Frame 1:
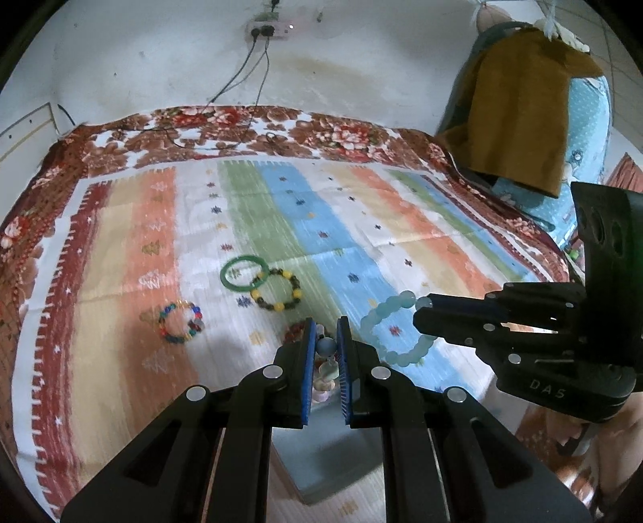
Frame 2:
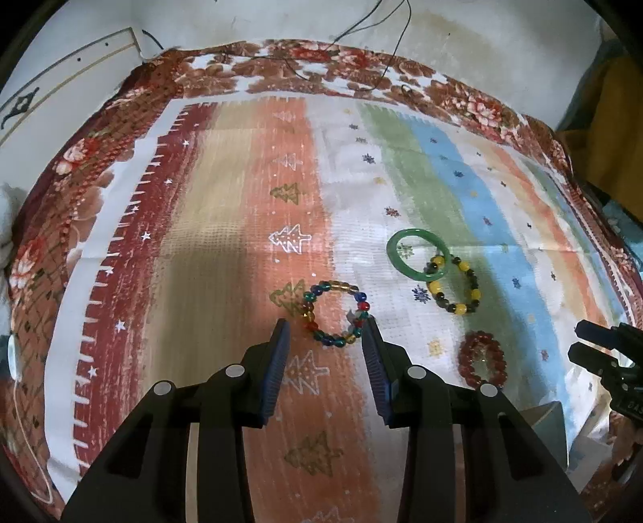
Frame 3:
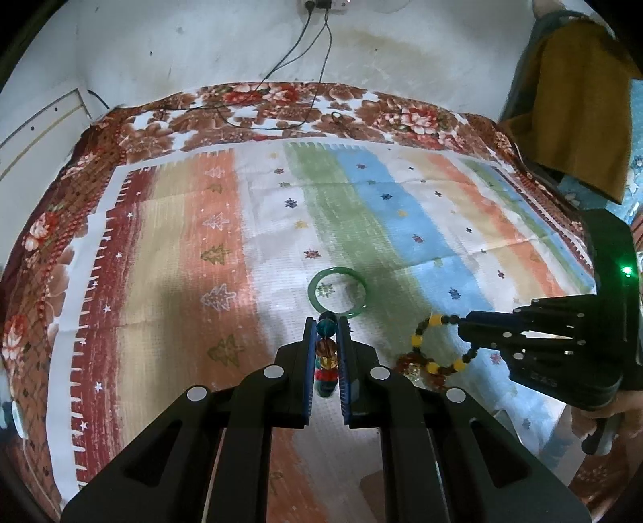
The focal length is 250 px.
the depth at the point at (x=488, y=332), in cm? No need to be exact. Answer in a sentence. The depth at the point at (x=488, y=332) is 16 cm.
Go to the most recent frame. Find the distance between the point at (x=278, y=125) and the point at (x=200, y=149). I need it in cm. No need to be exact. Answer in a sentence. The actual distance between the point at (x=278, y=125) and the point at (x=200, y=149) is close to 24 cm.
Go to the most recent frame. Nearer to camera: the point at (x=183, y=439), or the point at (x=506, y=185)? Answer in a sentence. Measured from the camera, the closer of the point at (x=183, y=439) and the point at (x=506, y=185) is the point at (x=183, y=439).
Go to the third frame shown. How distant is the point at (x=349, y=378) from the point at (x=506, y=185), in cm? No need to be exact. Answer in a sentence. The Euclidean distance from the point at (x=506, y=185) to the point at (x=349, y=378) measures 98 cm.
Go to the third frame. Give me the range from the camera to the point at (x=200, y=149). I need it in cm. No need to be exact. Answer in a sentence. The point at (x=200, y=149) appears at a camera distance of 49 cm.
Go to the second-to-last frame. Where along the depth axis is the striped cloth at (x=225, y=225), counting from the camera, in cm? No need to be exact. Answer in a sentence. The z-distance from the camera to the striped cloth at (x=225, y=225) is 25 cm.
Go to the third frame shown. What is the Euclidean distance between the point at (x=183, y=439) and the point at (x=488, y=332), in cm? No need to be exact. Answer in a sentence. The actual distance between the point at (x=183, y=439) and the point at (x=488, y=332) is close to 20 cm.
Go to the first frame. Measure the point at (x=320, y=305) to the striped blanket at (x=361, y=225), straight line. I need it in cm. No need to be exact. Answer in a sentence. The distance from the point at (x=320, y=305) to the striped blanket at (x=361, y=225) is 25 cm.
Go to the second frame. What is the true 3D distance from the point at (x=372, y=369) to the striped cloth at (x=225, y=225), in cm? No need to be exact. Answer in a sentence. The vector from the point at (x=372, y=369) to the striped cloth at (x=225, y=225) has a length of 22 cm.
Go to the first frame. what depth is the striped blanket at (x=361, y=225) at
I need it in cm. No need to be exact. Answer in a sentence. The striped blanket at (x=361, y=225) is at a depth of 55 cm.
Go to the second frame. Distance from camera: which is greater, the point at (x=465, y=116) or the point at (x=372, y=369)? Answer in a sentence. In terms of distance to the camera, between the point at (x=465, y=116) and the point at (x=372, y=369) the larger belongs to the point at (x=465, y=116).
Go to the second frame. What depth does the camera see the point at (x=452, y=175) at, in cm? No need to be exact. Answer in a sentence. The estimated depth of the point at (x=452, y=175) from the camera is 39 cm.
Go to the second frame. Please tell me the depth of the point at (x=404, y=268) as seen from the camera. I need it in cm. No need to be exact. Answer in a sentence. Relative to the camera, the point at (x=404, y=268) sits at a depth of 26 cm.
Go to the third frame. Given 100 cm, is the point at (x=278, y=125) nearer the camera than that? Yes
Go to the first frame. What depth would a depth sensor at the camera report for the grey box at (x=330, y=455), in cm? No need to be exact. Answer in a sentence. From the lens, the grey box at (x=330, y=455) is about 21 cm away.
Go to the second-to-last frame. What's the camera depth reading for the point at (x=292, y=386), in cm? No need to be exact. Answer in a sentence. The z-distance from the camera to the point at (x=292, y=386) is 18 cm.
